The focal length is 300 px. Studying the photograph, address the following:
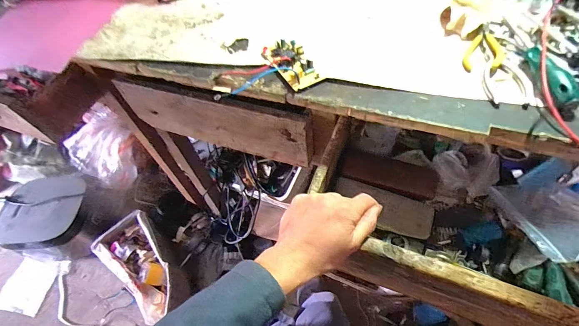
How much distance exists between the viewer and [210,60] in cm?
45.9

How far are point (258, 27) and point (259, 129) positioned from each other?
16.7 centimetres

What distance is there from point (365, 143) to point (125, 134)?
3.024 feet

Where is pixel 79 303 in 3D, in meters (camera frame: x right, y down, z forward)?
(-0.723, 0.485, 1.028)

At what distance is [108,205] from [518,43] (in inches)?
47.73

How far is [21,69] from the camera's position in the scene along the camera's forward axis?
0.603m

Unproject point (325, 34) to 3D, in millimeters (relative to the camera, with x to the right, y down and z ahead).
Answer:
(54, -194, 452)

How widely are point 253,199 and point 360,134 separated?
1.614ft

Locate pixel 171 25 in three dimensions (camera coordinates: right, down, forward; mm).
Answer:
(-208, -241, 524)

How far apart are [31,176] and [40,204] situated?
23.4 centimetres

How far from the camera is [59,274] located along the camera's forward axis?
1060mm

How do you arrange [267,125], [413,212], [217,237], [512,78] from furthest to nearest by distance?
[217,237] > [267,125] > [413,212] > [512,78]

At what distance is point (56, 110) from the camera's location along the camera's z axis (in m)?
0.611

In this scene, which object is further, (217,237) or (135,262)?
(217,237)

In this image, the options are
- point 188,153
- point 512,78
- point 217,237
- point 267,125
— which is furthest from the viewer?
point 217,237

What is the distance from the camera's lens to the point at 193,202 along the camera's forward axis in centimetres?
118.2

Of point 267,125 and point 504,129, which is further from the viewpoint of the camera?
point 267,125

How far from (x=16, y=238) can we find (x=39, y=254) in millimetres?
130

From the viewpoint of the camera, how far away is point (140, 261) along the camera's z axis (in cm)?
94.3

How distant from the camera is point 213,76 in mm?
435

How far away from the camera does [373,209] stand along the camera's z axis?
36.3 centimetres

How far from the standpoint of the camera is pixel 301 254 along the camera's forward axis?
1.075ft
